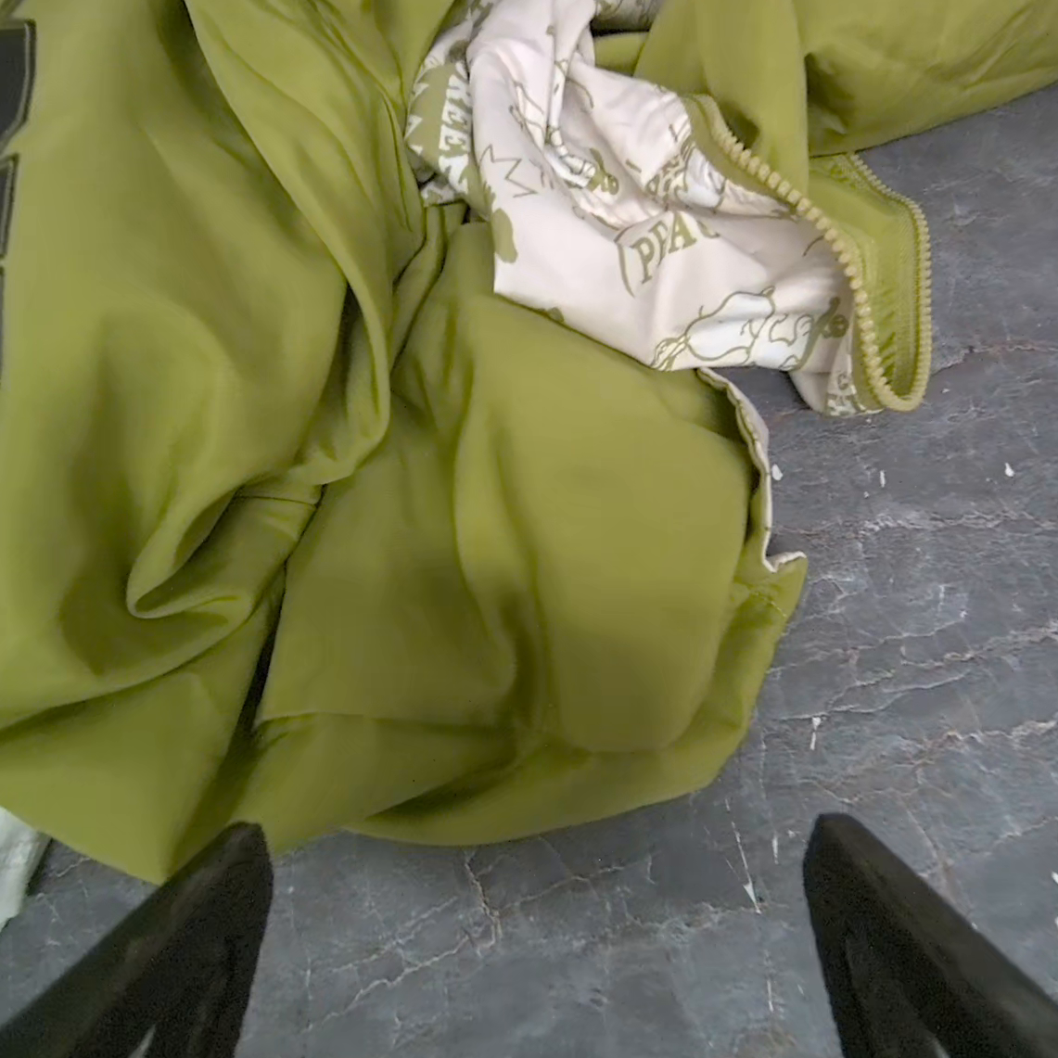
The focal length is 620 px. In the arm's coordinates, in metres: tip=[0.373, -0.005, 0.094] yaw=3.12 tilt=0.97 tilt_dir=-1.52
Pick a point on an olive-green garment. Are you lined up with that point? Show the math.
Olive-green garment: pixel (464, 649)
Going straight down, the gripper lands at: (569, 876)
Error right in the picture: about -0.024 m
Error up in the picture: about 0.049 m
Picture right, in the arm's axes = (cos(yaw), sin(yaw)) = (cos(3.12), sin(3.12)) = (-1.000, 0.022)
Picture up, in the arm's axes = (-sin(yaw), cos(yaw)) = (-0.022, -1.000)
Move = error right * picture right + error up * picture up = -0.024 * (-1.000, 0.022) + 0.049 * (-0.022, -1.000) = (0.023, -0.050) m
Goal = tip + move = (0.373, -0.005) + (0.023, -0.050) = (0.396, -0.055) m
Length of the move = sqrt(0.023^2 + (-0.050)^2) = 0.055 m
Lined up (within 0.02 m)? 0.055 >= 0.02, so no
